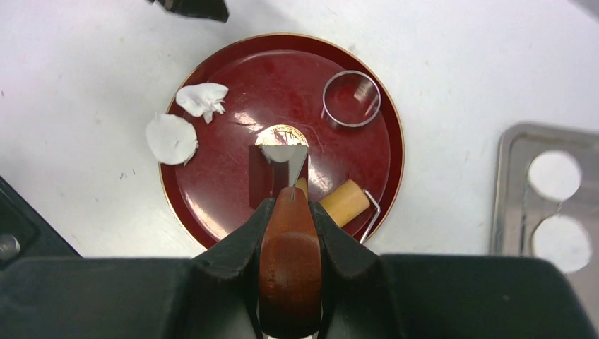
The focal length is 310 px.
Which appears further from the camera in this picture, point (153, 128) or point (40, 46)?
point (40, 46)

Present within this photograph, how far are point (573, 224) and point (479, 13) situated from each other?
0.996ft

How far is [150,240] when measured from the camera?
15.40 inches

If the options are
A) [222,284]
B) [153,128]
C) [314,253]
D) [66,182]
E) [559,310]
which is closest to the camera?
[559,310]

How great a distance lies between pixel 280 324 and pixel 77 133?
0.454m

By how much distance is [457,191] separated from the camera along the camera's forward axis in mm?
393

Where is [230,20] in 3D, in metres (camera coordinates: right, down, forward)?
(-0.093, -0.208, 0.426)

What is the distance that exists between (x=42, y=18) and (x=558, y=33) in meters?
0.723

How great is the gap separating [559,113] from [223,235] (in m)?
0.469

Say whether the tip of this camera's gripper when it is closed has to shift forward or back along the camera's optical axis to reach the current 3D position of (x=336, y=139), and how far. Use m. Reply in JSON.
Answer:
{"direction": "forward", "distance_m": 0.249}

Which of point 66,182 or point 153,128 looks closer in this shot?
point 153,128

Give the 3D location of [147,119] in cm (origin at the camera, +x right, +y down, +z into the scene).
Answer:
(-20.1, -6.7, 41.1)

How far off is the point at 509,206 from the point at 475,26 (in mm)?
249

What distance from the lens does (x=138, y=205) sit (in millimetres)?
397

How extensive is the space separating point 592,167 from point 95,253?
0.649 metres

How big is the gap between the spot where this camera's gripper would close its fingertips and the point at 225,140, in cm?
27.3

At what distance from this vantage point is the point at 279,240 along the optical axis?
83 millimetres

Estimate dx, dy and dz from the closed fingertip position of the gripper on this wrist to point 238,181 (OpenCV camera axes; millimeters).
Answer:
(-72, -3, 245)

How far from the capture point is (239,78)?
41.2cm

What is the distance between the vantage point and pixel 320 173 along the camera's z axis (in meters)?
0.393

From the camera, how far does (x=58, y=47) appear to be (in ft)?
1.395

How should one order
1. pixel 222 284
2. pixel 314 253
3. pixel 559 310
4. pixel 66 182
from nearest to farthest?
pixel 559 310 < pixel 222 284 < pixel 314 253 < pixel 66 182

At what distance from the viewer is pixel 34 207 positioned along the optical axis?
399 mm

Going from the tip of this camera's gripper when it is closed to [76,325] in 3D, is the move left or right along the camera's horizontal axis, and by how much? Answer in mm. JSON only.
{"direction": "left", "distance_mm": 18}

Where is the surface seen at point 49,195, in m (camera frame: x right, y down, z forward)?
(-0.327, 0.035, 0.400)

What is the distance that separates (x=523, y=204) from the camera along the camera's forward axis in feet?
1.272

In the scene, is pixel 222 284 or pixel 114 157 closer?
pixel 222 284
